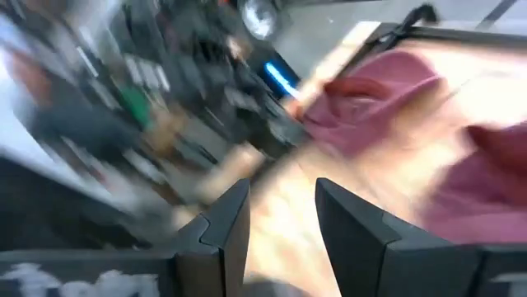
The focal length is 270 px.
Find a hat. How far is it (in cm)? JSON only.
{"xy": [344, 110], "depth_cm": 52.0}
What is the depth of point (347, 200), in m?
0.083
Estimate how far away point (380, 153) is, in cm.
44.5
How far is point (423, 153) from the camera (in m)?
0.397
